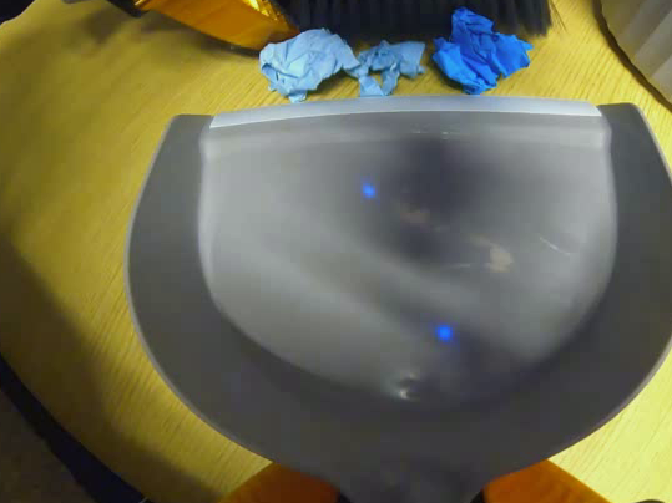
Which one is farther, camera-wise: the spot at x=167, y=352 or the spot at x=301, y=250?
spot at x=301, y=250

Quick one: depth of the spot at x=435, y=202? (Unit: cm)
16.3

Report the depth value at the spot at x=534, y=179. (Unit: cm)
15.4

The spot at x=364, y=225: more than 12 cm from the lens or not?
yes

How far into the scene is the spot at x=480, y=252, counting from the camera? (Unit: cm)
15.7

